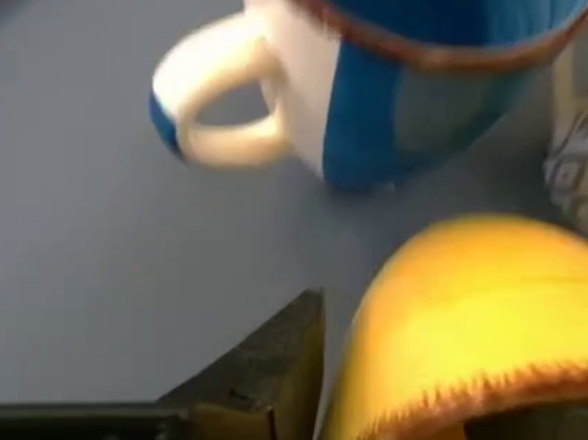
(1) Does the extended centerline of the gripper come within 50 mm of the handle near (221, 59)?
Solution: no
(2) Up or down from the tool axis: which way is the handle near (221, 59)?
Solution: Go up.
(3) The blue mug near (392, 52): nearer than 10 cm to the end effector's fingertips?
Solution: yes
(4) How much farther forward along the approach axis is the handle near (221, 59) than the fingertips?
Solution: Estimated 17 mm.
